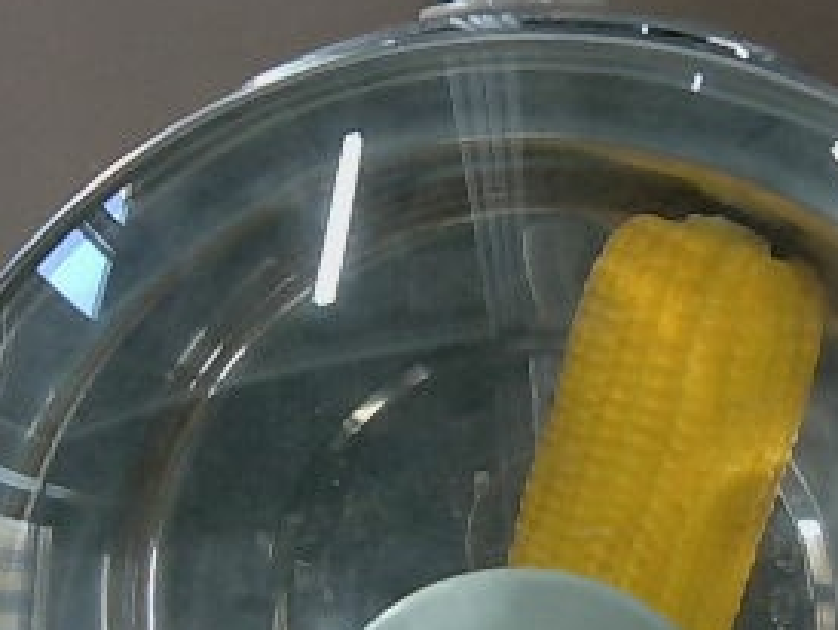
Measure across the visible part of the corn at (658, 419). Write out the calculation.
Actual span ≈ 4.8 cm
Edge pixels: (561, 387), (784, 461)
Span in pixels = sqrt((784 - 561)^2 + (461 - 387)^2) = 235 px
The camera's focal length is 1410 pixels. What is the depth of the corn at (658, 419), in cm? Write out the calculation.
Depth = focal length * actual span / span in pixels = 1410 * 4.8 / 235 = 28.8 cm
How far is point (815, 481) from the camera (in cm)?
32.3
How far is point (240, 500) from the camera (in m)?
0.312
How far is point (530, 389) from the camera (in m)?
0.341
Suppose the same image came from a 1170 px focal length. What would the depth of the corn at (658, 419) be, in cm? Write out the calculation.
Depth = focal length * actual span / span in pixels = 1170 * 4.8 / 235 = 23.9 cm
